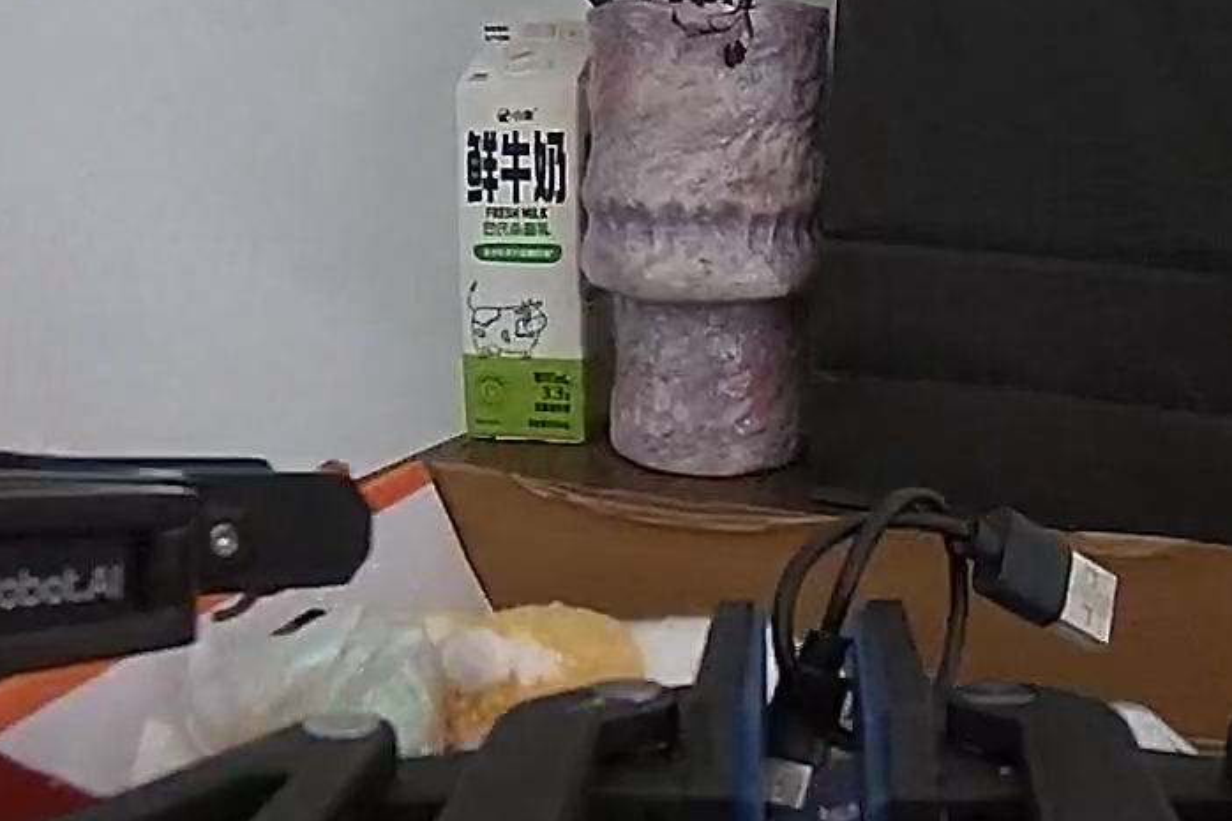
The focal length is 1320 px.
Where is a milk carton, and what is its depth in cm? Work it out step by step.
Pixel: (523, 142)
Opposite edges: (518, 25), (530, 438)
Size in the image = √((530 - 518)² + (438 - 25)²) = 413 px
Physical size ≈ 22.9 cm
Distance from the camera = focal length × physical size / size in the image = 1320 × 22.9 / 413 = 73.2 cm
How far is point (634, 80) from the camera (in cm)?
63.1
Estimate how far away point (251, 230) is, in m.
0.910
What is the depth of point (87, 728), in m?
0.276
